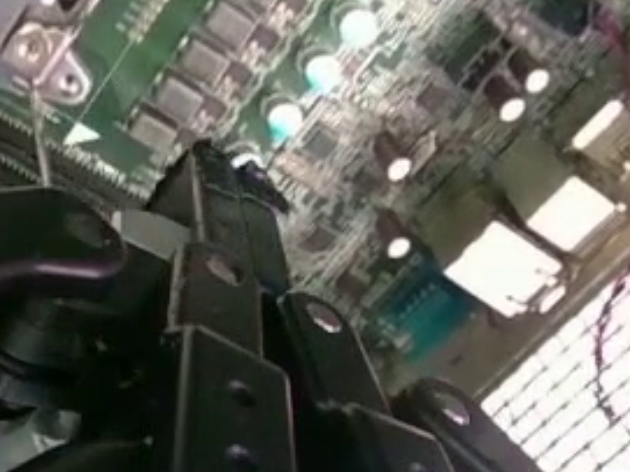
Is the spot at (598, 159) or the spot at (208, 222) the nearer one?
spot at (208, 222)

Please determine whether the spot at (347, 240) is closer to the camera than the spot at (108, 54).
no

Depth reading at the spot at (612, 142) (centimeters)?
22.1

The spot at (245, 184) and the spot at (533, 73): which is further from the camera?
spot at (533, 73)

